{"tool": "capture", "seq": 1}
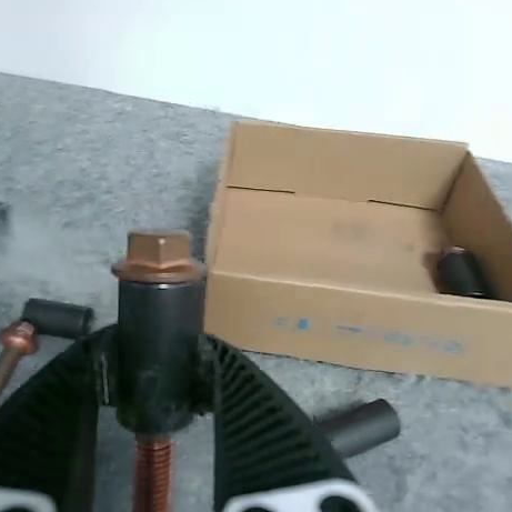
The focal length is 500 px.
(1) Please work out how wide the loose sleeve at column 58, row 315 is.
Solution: 1.7cm
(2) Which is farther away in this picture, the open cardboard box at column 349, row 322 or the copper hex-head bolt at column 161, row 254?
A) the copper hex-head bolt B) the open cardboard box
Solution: B)
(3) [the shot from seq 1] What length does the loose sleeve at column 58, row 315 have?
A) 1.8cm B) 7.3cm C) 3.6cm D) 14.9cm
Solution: C)
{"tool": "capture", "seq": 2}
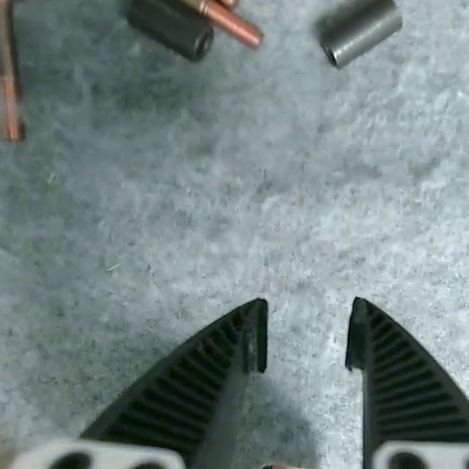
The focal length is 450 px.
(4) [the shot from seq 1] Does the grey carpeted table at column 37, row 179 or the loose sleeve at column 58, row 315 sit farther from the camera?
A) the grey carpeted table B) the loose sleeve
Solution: A)
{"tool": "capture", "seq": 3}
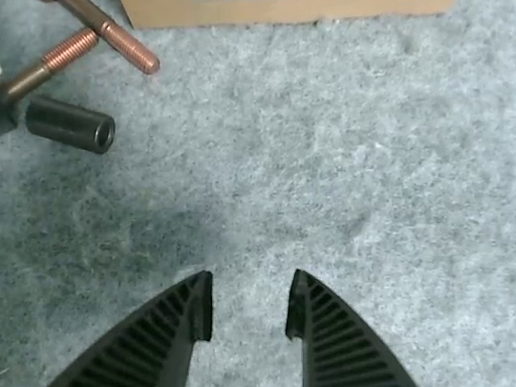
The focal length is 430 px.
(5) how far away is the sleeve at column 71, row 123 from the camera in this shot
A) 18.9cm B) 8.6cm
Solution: A)
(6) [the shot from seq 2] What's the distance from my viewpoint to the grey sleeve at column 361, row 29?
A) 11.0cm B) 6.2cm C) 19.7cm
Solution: C)
